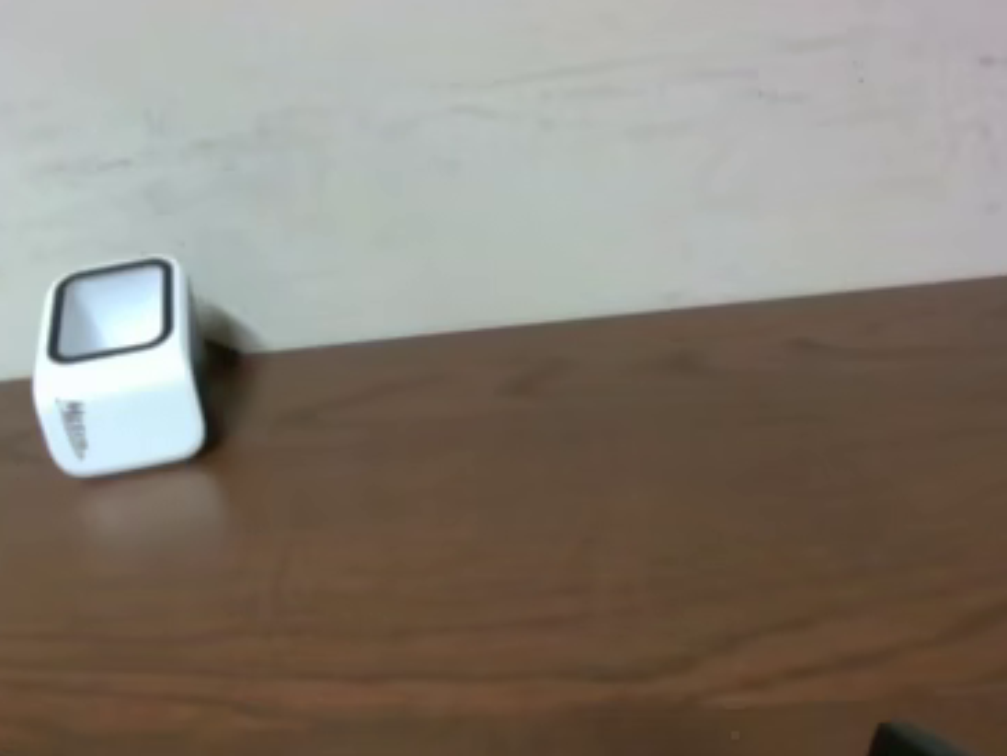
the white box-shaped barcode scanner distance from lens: 0.473 metres.
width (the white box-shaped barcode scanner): 0.088 metres.
